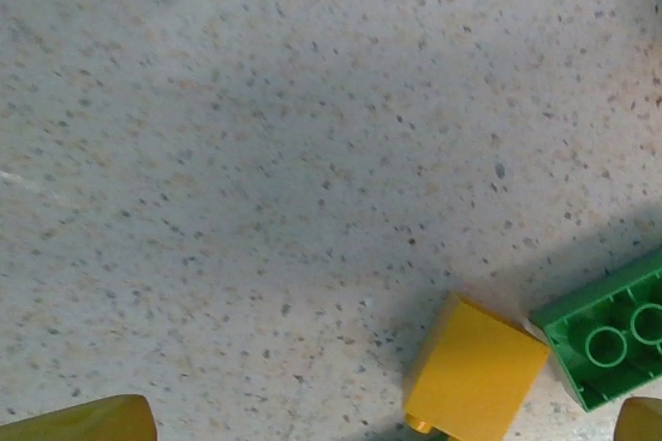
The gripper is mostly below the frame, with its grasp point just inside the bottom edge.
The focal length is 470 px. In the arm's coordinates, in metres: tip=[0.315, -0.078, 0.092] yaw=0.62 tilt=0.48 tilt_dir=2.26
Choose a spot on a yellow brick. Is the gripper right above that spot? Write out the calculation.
Yellow brick: pixel (475, 379)
Going straight down, the gripper lands at: (390, 343)
Error right in the image: about 0.027 m
Error up in the image: about -0.004 m
Image right, in the arm's axes = (cos(yaw), sin(yaw)) = (cos(0.62), sin(0.62)) = (0.814, 0.581)
Image up, in the arm's axes = (-sin(yaw), cos(yaw)) = (-0.581, 0.814)
Move = error right * image right + error up * image up = 0.027 * (0.814, 0.581) + (-0.004) * (-0.581, 0.814) = (0.024, 0.012) m
Goal = tip + move = (0.315, -0.078) + (0.024, 0.012) = (0.339, -0.066) m
Length of the move = sqrt(0.024^2 + 0.012^2) = 0.027 m
Lined up (within 0.02 m)? 0.027 >= 0.02, so no
